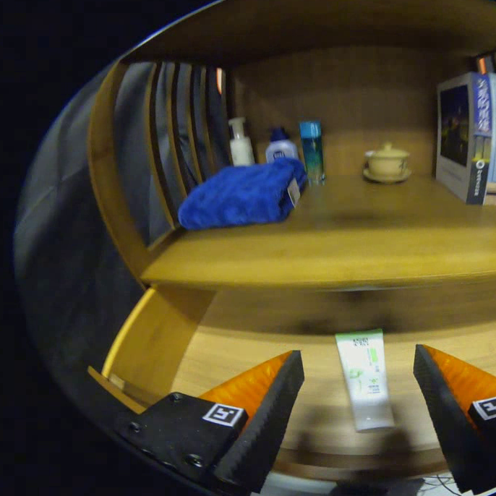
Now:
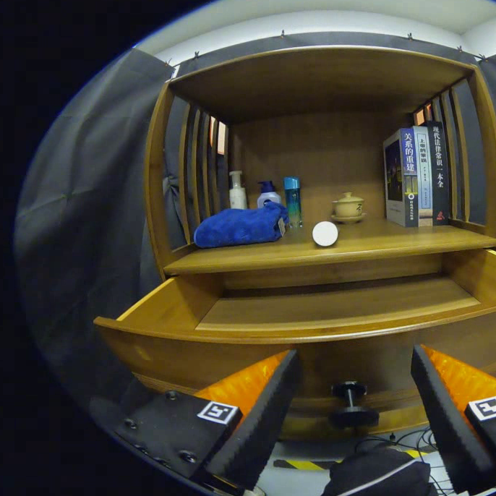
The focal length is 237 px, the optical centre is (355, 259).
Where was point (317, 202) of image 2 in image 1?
[345, 152]
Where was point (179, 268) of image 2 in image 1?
[158, 280]
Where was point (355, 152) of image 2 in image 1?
[399, 92]
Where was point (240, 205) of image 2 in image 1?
[244, 160]
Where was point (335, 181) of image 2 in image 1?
[370, 126]
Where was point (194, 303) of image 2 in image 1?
[189, 306]
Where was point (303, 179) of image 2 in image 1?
[326, 124]
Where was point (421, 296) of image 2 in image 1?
[474, 306]
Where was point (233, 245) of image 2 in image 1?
[228, 228]
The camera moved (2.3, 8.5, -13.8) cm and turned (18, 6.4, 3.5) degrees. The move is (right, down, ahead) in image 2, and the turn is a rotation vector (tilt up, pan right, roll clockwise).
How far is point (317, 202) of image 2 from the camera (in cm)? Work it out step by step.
Match in image 1: (345, 152)
Lens distortion: too large to triangulate
Depth: about 65.3 cm
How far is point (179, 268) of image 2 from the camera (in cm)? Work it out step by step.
Match in image 1: (158, 280)
Lens distortion: too large to triangulate
Depth: about 30.1 cm
